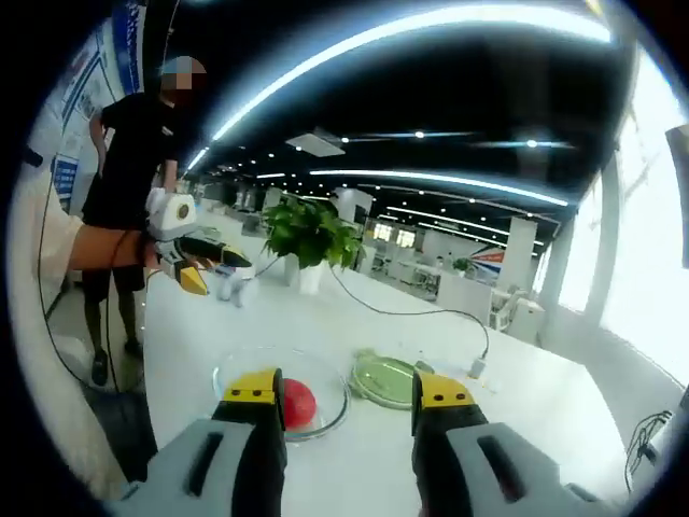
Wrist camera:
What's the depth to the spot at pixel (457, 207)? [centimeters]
489.9cm
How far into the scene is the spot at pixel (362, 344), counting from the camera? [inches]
20.9in
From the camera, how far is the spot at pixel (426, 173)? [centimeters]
397.8cm
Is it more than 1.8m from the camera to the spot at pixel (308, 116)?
yep
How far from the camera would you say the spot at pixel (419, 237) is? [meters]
5.166m
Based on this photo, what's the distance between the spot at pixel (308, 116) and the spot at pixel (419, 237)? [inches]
139.2in
